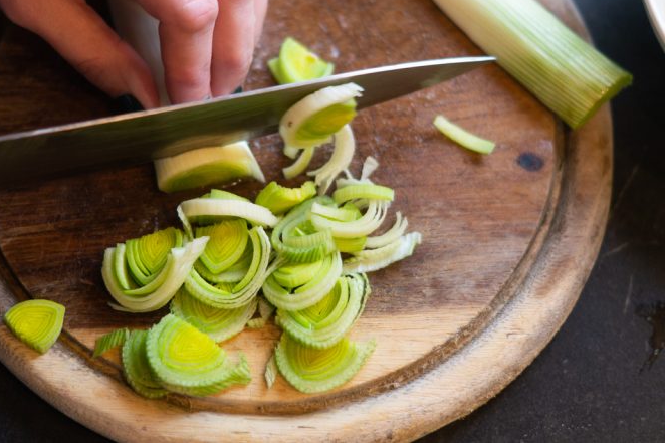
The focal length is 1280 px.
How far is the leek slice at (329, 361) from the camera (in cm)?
42.7
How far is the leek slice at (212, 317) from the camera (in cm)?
43.3
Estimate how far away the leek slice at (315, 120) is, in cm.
44.4
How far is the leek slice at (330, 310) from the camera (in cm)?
43.4
